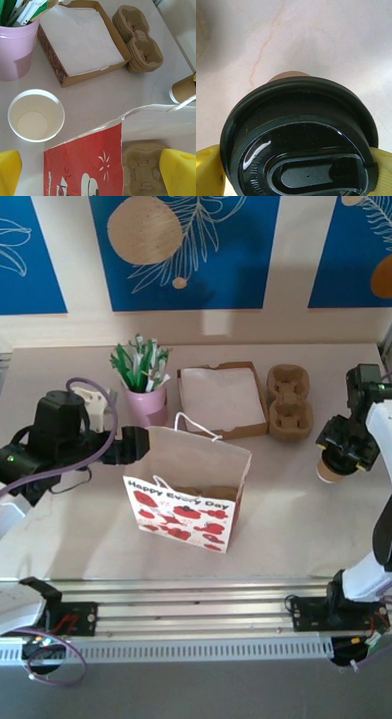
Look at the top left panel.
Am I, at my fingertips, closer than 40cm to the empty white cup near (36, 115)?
Yep

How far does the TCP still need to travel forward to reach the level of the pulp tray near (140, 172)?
15.6cm

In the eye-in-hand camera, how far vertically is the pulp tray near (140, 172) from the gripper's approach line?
Down: 20.2cm

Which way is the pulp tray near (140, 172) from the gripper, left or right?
Right

